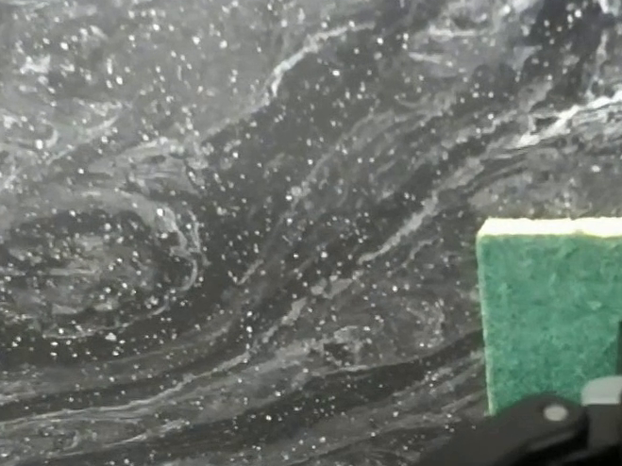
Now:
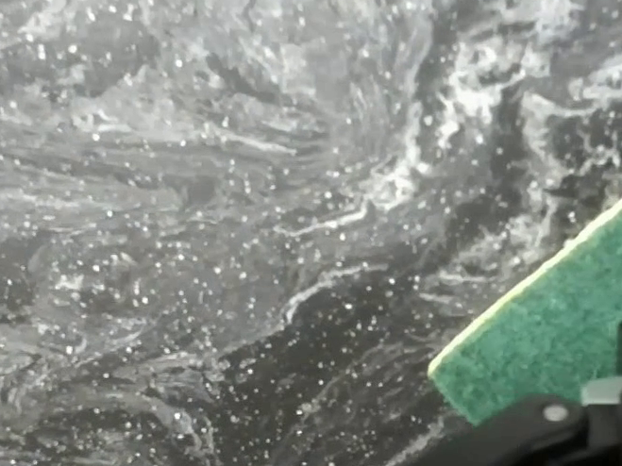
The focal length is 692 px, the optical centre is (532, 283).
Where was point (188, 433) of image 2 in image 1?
[172, 231]
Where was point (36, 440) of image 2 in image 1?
[8, 252]
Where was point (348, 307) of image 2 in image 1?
[336, 73]
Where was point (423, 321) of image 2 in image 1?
[413, 83]
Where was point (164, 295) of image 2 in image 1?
[140, 73]
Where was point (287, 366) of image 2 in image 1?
[274, 146]
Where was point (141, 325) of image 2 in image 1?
[116, 110]
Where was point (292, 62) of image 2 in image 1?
out of view
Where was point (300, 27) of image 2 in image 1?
out of view
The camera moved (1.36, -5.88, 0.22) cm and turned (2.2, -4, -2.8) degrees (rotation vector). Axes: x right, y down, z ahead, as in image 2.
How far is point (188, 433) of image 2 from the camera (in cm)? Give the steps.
Match in image 1: (172, 231)
Lens distortion: small
With the camera's turn undone = (172, 231) rotated by (-2.2, 4, 2.8) degrees = (234, 243)
Disparity in y = 243 - 433 = -190 px
Pixels from centre = 243 - 283 = -40 px
Depth = (focal length * move down - pixels from centre * move ahead) / disparity = (692 * (-5.88) - (-40) * 0.22) / (-190) = (-4068.96 - (-8.8)) / (-190) = -4060.16 / (-190) = 21.4 cm
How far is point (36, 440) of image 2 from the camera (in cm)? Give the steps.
Match in image 1: (8, 252)
Lens distortion: small
With the camera's turn undone = (8, 252) rotated by (-2.2, 4, 2.8) degrees = (82, 256)
Disparity in y = 256 - 440 = -184 px
Pixels from centre = 256 - 283 = -27 px
Depth = (focal length * move down - pixels from centre * move ahead) / disparity = (692 * (-5.88) - (-27) * 0.22) / (-184) = (-4068.96 - (-5.94)) / (-184) = -4063.02 / (-184) = 22.1 cm
